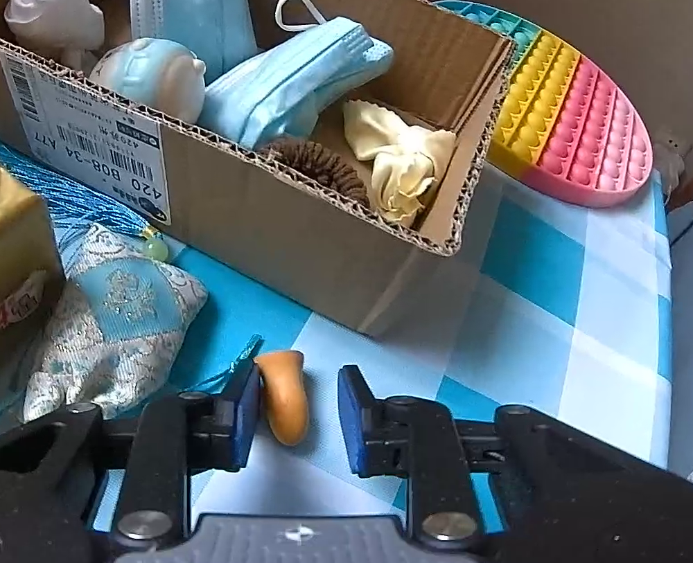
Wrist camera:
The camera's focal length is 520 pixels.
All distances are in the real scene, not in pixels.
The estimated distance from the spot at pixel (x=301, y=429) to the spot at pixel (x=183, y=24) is 17cm.
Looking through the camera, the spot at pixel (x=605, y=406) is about 21cm away.
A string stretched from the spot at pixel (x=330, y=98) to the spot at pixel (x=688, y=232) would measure 86cm.
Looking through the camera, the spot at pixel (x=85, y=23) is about 19cm away.
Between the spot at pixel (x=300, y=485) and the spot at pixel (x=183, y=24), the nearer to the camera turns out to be the spot at pixel (x=300, y=485).
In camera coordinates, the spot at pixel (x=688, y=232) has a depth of 79cm.
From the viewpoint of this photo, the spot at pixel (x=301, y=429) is 16cm away.
